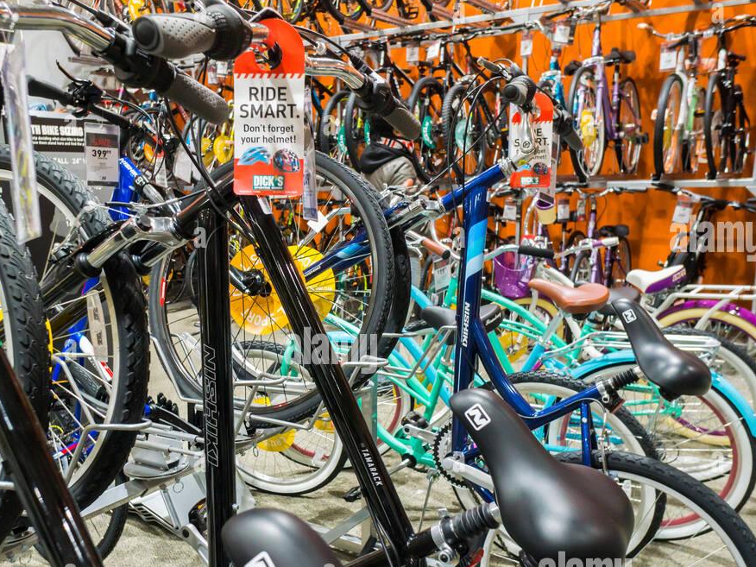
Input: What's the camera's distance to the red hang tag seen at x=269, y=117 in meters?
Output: roughly 1.002 m
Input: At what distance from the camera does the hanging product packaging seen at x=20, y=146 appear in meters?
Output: roughly 0.723 m
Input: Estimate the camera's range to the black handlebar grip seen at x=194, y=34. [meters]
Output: roughly 0.766 m
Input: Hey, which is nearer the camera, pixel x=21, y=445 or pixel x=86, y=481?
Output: pixel x=21, y=445
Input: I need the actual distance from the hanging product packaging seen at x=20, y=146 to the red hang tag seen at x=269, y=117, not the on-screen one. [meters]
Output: roughly 0.363 m
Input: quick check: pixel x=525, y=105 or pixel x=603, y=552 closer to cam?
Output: pixel x=603, y=552
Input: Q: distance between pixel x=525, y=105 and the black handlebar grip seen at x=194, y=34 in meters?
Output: roughly 1.070 m
